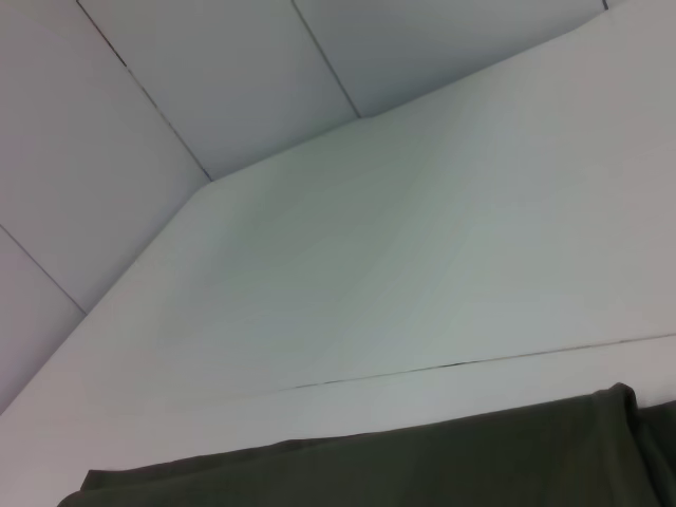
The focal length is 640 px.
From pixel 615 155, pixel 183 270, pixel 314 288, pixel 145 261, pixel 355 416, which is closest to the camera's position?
pixel 355 416

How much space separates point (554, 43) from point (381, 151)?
10.22 inches

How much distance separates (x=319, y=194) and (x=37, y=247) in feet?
1.51

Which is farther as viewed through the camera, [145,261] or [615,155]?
[145,261]

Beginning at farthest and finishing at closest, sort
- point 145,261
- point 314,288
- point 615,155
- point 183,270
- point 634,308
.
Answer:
point 145,261 → point 183,270 → point 314,288 → point 615,155 → point 634,308

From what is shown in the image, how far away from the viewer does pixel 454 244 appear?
1.896ft

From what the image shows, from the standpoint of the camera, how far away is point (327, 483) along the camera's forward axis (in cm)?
42.2

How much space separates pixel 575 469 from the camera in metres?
0.33

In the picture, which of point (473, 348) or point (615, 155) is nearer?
point (473, 348)

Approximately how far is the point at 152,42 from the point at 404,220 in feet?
2.20

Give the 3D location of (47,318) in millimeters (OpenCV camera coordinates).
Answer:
(-453, 95, 987)

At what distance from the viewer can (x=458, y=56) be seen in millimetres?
913

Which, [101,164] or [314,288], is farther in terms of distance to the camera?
[101,164]

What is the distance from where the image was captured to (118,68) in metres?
1.16

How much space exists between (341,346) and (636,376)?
0.25 meters

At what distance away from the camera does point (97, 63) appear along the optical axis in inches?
44.22

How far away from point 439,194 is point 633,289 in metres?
0.28

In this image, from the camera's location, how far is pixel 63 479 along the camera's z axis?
63.7 centimetres

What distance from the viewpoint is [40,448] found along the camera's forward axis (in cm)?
72.5

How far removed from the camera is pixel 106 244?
3.559 ft

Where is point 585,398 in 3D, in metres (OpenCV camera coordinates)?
(0.137, 0.081, 0.366)

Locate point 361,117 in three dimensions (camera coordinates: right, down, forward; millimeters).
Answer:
(29, -225, 1039)

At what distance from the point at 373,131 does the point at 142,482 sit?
600 mm
